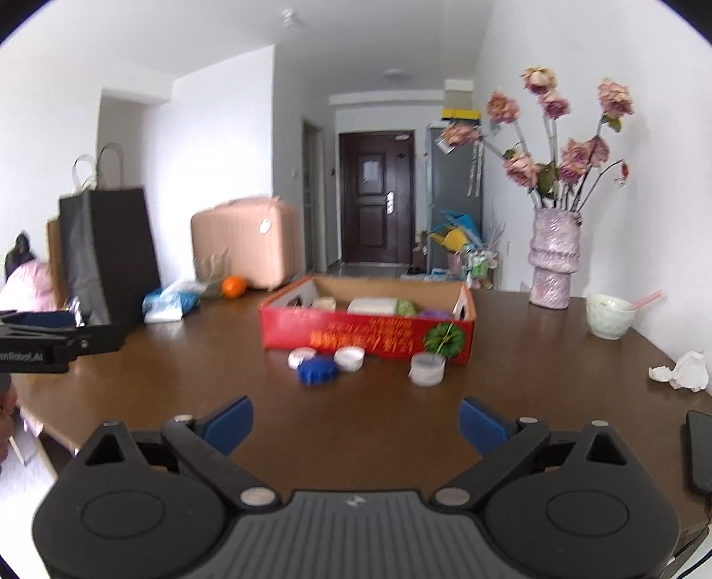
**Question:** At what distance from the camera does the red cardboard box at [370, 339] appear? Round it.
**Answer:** Approximately 0.47 metres.

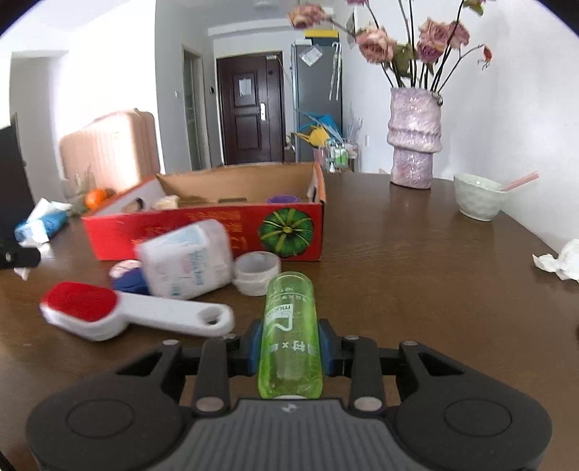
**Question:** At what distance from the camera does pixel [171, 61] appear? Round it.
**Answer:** Approximately 2.29 metres.

